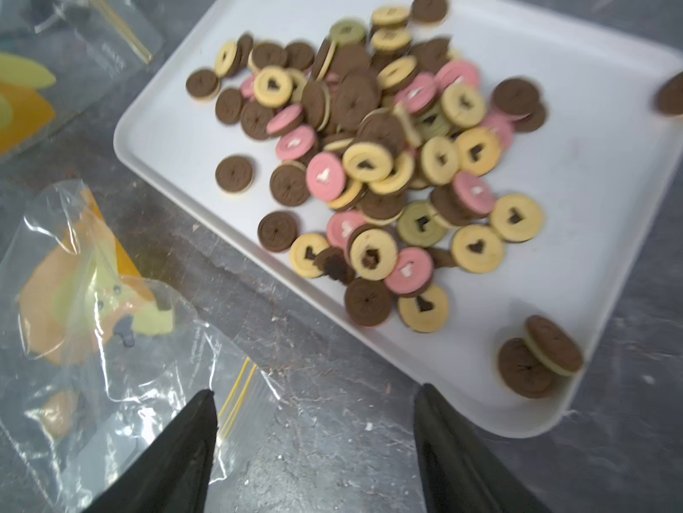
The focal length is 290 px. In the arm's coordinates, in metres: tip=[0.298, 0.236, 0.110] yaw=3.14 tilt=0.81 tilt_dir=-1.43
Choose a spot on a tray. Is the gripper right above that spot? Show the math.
Tray: pixel (595, 164)
Where the gripper would land: (335, 385)
Offset right in the picture ≈ 0.184 m
Offset up in the picture ≈ 0.133 m
Picture right, in the arm's axes = (cos(yaw), sin(yaw)) = (cos(3.14), sin(3.14)) = (-1.000, 0.002)
Picture up, in the arm's axes = (-sin(yaw), cos(yaw)) = (-0.002, -1.000)
Move = offset right × picture right + offset up × picture up = 0.184 × (-1.000, 0.002) + 0.133 × (-0.002, -1.000) = (-0.184, -0.133) m
Goal = tip + move = (0.298, 0.236) + (-0.184, -0.133) = (0.114, 0.103) m
Distance to move = √((-0.184)² + (-0.133)²) = 0.227 m
Lined up (within 0.02 m)? 0.227 ≥ 0.02, so no
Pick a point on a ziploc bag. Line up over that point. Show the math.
Ziploc bag: pixel (89, 349)
Where the gripper would land: (335, 385)
Offset right in the picture ≈ -0.192 m
Offset up in the picture ≈ 0.020 m
Picture right, in the arm's axes = (cos(yaw), sin(yaw)) = (cos(3.14), sin(3.14)) = (-1.000, 0.002)
Picture up, in the arm's axes = (-sin(yaw), cos(yaw)) = (-0.002, -1.000)
Move = offset right × picture right + offset up × picture up = -0.192 × (-1.000, 0.002) + 0.020 × (-0.002, -1.000) = (0.192, -0.020) m
Goal = tip + move = (0.298, 0.236) + (0.192, -0.020) = (0.490, 0.216) m
Distance to move = √(0.192² + (-0.020)²) = 0.193 m
Lined up already (within 0.02 m)? 0.193 ≥ 0.02, so no
